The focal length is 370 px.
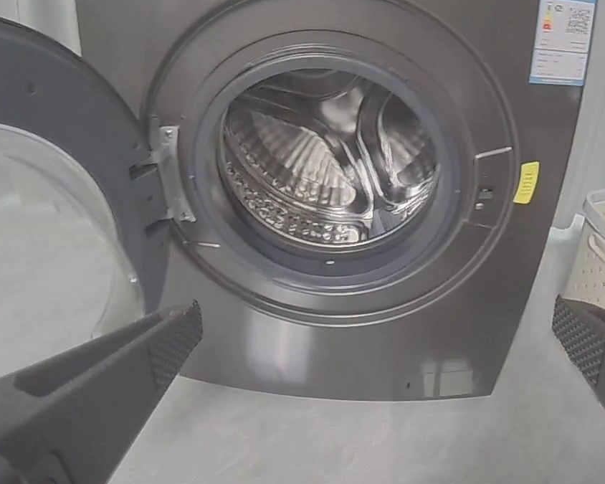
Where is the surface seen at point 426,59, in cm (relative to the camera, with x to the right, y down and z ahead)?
(12.6, -18.3, 33.3)

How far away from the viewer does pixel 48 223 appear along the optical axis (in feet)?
1.142

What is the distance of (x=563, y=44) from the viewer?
0.284m

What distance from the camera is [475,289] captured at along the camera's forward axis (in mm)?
502

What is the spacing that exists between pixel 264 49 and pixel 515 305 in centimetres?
49.9

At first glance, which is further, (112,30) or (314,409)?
(314,409)

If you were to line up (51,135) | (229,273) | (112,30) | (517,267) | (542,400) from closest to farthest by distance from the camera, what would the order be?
(51,135) < (112,30) < (517,267) < (229,273) < (542,400)

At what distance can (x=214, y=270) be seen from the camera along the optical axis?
1.877 feet

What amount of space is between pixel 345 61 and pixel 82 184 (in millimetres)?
301

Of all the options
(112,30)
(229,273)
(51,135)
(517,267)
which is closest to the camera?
(51,135)

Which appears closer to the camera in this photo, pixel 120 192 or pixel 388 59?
pixel 388 59

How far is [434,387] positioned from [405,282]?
0.276m

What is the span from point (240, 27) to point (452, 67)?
233 mm

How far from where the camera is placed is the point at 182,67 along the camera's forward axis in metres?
0.390

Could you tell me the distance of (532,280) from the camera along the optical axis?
48.2 centimetres

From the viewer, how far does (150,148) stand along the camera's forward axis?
45.8 centimetres

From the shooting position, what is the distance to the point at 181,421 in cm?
71.9

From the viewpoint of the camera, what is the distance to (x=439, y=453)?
24.74 inches

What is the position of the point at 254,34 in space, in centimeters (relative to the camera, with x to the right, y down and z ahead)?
(-5.8, -21.4, 35.2)

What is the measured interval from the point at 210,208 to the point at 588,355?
1.528ft

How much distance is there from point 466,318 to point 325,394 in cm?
31.3

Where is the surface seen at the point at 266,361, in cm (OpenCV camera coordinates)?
(-6.5, 21.0, 67.5)
